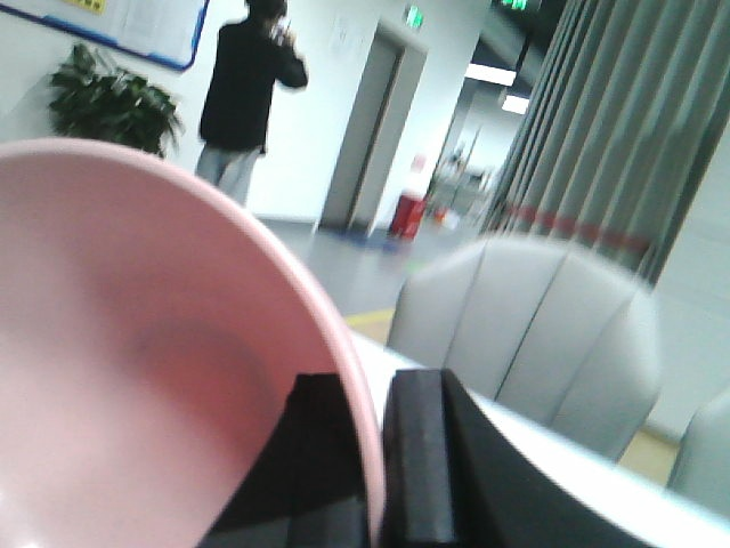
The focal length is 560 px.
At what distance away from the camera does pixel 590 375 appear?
99.4cm

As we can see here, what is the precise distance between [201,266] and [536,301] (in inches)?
41.37

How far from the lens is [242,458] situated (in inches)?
6.17

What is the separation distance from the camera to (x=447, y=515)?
0.08 metres

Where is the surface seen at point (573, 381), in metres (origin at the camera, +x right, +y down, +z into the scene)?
(0.383, 0.218, 1.022)

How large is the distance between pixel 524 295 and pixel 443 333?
0.18 m

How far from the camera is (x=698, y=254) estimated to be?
8.579 ft

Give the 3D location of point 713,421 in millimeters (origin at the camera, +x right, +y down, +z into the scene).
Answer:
(510, 233, 821)

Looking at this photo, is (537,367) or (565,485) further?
(537,367)

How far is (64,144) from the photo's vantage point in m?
0.12

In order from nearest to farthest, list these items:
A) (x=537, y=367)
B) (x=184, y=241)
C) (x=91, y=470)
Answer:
(x=184, y=241) → (x=91, y=470) → (x=537, y=367)

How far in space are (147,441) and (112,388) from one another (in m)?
0.02

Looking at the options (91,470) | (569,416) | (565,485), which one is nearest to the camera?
(91,470)

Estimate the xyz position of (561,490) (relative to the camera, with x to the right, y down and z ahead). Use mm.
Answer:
(27, 30, 75)

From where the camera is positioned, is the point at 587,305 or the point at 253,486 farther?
the point at 587,305

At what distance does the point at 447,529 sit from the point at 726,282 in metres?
2.94

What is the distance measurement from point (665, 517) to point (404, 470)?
0.57m

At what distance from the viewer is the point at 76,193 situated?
0.417ft

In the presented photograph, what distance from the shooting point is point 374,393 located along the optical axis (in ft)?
1.94

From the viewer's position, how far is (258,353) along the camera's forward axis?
0.503ft

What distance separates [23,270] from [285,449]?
3.77 inches

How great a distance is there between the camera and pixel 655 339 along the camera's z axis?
0.96 metres

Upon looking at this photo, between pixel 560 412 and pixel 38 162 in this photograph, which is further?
pixel 560 412
